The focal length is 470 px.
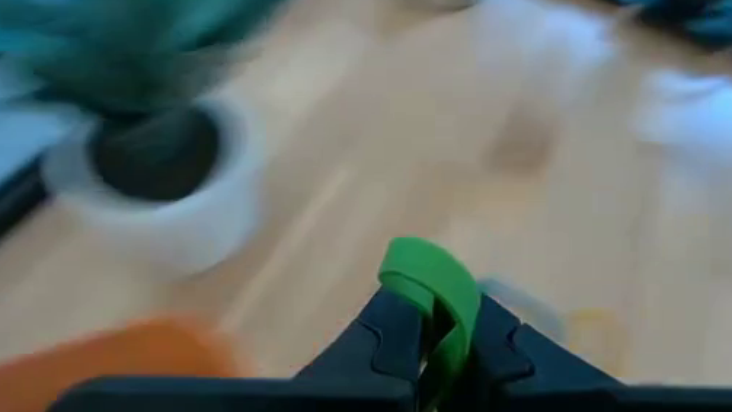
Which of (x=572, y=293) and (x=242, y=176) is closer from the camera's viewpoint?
(x=242, y=176)

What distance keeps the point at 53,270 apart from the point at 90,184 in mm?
82

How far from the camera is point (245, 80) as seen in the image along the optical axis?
39.1cm

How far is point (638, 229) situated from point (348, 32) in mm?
300

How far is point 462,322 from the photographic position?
0.245 ft

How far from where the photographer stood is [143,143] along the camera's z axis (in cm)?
23.8

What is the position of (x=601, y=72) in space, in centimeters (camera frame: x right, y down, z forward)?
(23.2, -13.2, 46.2)

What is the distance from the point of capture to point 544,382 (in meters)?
0.057

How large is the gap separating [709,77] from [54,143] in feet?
1.946

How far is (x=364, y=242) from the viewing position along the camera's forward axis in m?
0.323

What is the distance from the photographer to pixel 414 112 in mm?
397

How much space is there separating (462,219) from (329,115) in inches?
5.31

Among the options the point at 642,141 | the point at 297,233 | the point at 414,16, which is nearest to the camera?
the point at 297,233

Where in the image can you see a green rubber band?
[427, 272]

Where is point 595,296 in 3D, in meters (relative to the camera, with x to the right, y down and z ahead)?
(0.158, 0.062, 0.324)

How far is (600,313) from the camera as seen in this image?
317 mm

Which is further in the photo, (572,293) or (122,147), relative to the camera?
(572,293)

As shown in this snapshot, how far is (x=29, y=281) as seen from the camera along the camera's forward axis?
0.912 feet
